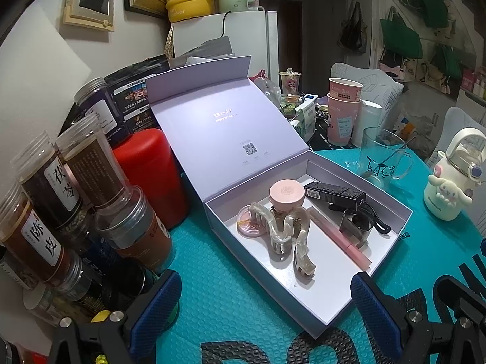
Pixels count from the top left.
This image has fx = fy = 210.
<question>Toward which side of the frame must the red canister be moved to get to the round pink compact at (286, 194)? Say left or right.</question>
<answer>Right.</answer>
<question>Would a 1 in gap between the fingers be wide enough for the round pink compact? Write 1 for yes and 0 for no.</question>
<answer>0</answer>
